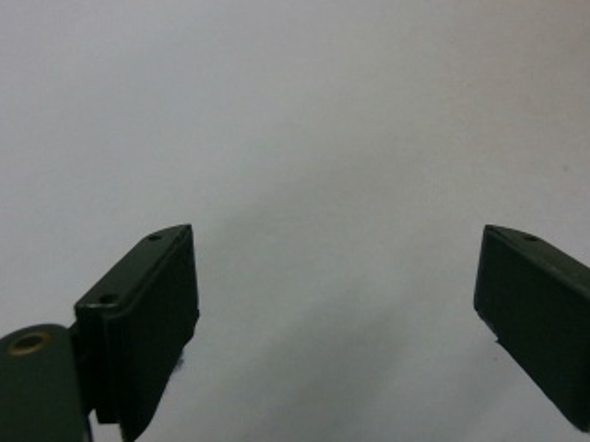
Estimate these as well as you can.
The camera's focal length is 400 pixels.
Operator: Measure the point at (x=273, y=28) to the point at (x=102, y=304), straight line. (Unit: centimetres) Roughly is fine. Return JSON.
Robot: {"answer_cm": 20}
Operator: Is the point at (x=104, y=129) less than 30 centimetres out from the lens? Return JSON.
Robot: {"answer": true}
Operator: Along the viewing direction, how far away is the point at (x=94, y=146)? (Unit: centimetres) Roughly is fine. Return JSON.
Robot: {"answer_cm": 20}
